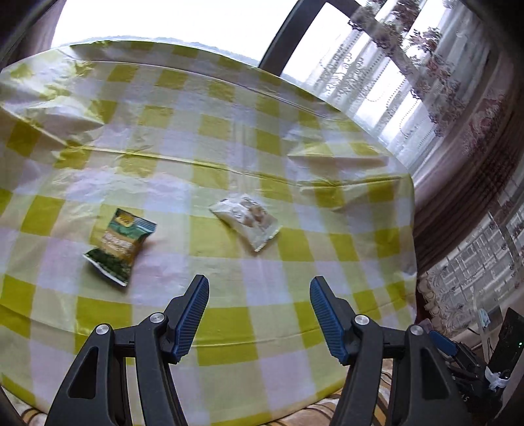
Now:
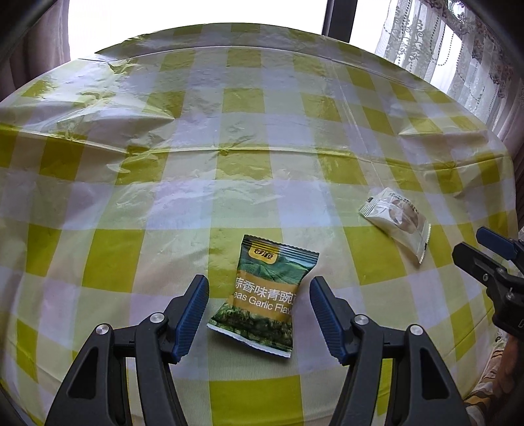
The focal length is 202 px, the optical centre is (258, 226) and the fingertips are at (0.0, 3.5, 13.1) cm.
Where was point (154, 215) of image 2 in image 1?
[72, 191]
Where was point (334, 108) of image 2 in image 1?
[226, 129]
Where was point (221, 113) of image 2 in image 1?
[136, 125]
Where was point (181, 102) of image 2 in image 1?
[113, 111]
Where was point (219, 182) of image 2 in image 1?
[117, 176]
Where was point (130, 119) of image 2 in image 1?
[74, 119]
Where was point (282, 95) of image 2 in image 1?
[187, 115]
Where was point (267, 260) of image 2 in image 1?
[125, 224]
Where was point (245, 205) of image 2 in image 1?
[127, 193]
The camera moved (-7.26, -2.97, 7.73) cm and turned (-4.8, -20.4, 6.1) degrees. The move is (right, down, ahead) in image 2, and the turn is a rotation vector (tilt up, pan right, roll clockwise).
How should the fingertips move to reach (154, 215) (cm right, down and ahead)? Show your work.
In image 1: (72, 191)
Lens distortion: too large to triangulate
Depth by eye: about 15.9 cm
Right of the camera: about -9.0 cm
Down from the camera: about -1.0 cm
From the fingertips = (right, down, depth) - fingertips = (-9.0, -1.0, 15.9) - (0.0, 3.5, 13.1) = (-9.0, -4.5, 2.8) cm
Between the fingers? no
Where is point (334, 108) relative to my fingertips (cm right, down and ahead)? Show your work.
In image 1: (226, 129)
Lens distortion: too large to triangulate
Depth by eye: about 25.2 cm
Right of the camera: about 11.4 cm
Down from the camera: about -17.7 cm
From the fingertips = (right, down, depth) - fingertips = (11.4, -17.7, 25.2) - (0.0, 3.5, 13.1) = (11.4, -21.2, 12.1) cm
Between the fingers? no
